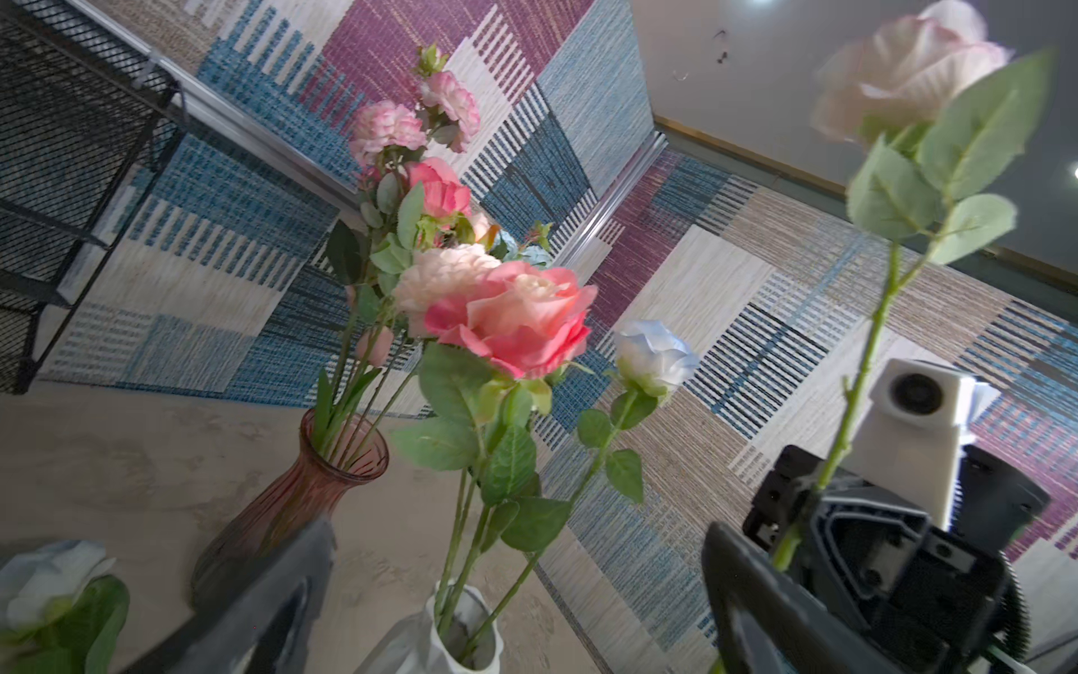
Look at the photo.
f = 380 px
Suppose a robot must pull the pale rose at (896, 76), not push it, so it ends up further off-centre in the image. Which side of the pale rose at (896, 76) should the gripper hold, right or left?
right
Sweeping your eyes across the image from right to left, which do you reach first, the pale rose at (896, 76) or the pink rose at (514, 321)?
the pale rose
